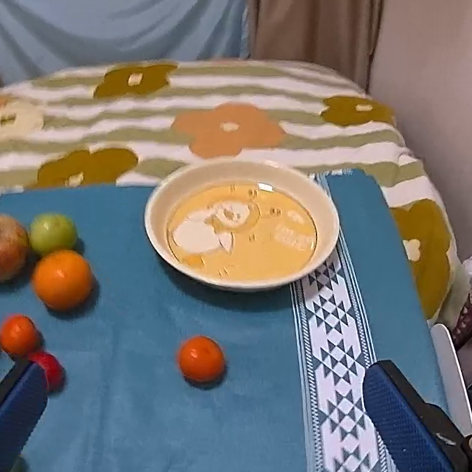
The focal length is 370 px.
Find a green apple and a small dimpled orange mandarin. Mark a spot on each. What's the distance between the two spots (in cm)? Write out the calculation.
Green apple: pixel (52, 231), depth ≈ 36.0 cm
Small dimpled orange mandarin: pixel (201, 360), depth ≈ 28.0 cm
Gap in the image plane ≈ 18.6 cm
Depth gap = 36.0 − 28.0 = 8.0 cm
Distance = √(gap in the image plane² + depth gap²) = √(18.6² + 8.0²) = 20.2 cm
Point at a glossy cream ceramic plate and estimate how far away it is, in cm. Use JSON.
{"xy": [238, 226], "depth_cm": 40.7}
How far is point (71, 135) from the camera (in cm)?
95.7
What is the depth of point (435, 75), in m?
0.85
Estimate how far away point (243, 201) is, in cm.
43.4
